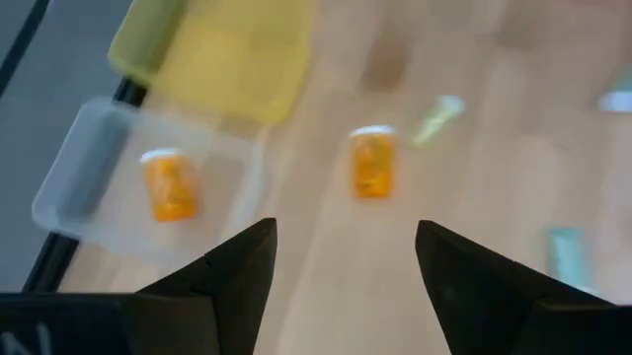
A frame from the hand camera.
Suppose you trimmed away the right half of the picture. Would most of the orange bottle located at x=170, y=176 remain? yes
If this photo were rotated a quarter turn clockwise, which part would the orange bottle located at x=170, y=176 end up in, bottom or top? top
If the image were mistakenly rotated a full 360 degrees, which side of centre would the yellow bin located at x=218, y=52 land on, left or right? left
